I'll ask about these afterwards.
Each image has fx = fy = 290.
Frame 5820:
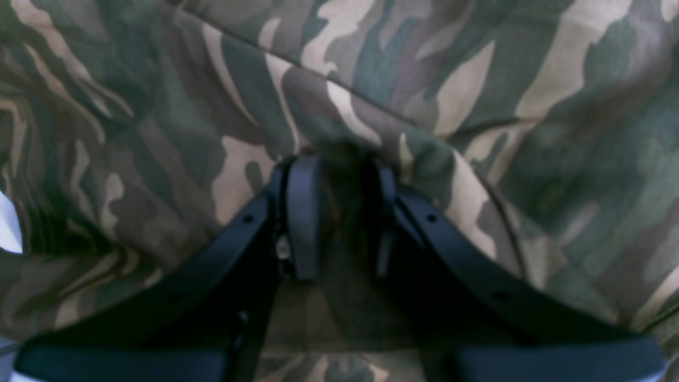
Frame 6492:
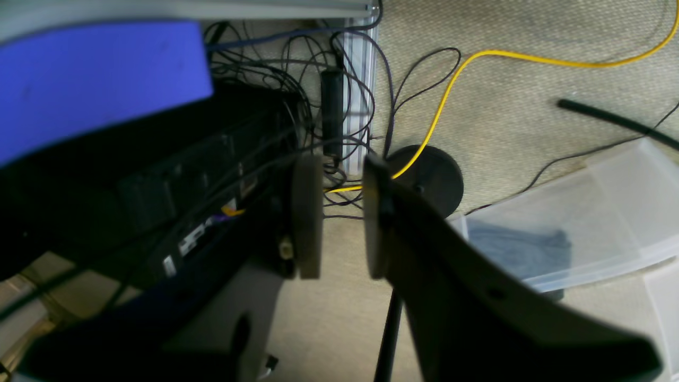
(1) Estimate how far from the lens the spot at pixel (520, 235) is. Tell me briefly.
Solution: 68.0 cm or so.
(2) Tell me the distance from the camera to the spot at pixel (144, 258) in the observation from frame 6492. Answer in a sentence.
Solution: The spot at pixel (144, 258) in the observation from frame 6492 sits about 42.2 cm away.
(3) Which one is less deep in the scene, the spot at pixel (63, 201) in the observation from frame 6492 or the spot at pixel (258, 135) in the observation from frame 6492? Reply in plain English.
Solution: Should be the spot at pixel (63, 201) in the observation from frame 6492.
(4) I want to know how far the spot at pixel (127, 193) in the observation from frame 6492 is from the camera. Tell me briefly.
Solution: Approximately 36.6 cm.
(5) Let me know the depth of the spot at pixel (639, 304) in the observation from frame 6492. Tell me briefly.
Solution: 70.5 cm.
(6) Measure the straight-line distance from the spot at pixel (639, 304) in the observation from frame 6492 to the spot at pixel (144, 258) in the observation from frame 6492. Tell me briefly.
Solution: 107.9 cm or so.
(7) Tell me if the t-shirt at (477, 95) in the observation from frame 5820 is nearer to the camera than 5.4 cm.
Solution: Nope
